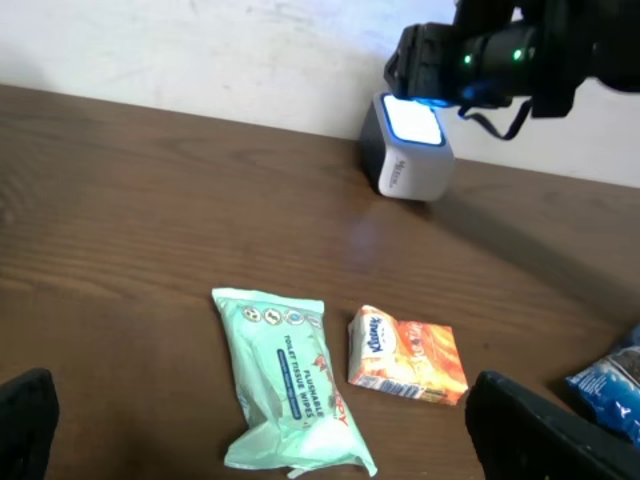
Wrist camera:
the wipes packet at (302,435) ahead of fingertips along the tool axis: 9 cm.
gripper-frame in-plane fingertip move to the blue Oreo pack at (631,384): Right: 27 cm, down: 16 cm.
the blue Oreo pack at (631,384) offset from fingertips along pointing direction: 16 cm.
